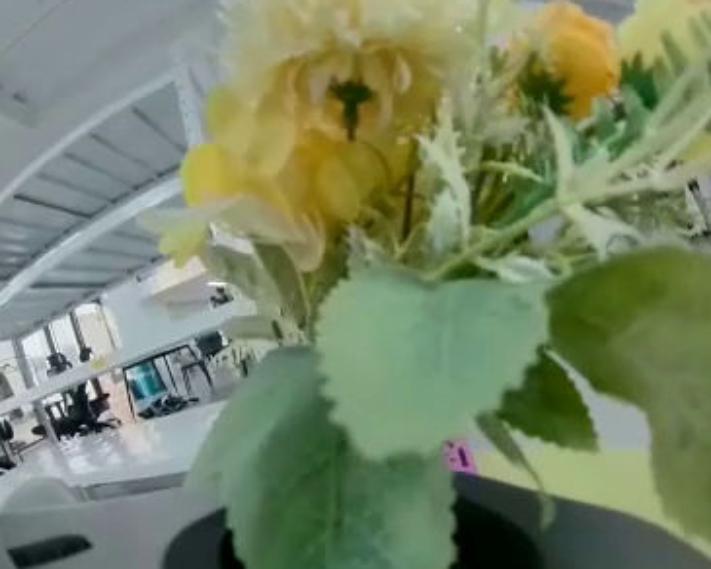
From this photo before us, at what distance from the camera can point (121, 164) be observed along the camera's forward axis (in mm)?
1142

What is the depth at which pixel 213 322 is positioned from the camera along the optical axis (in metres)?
0.827

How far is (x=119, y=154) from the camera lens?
1072mm

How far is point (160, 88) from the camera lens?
83.4 centimetres

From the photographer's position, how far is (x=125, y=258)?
3.864 ft

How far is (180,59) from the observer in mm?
820

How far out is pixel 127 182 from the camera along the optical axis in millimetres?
1301
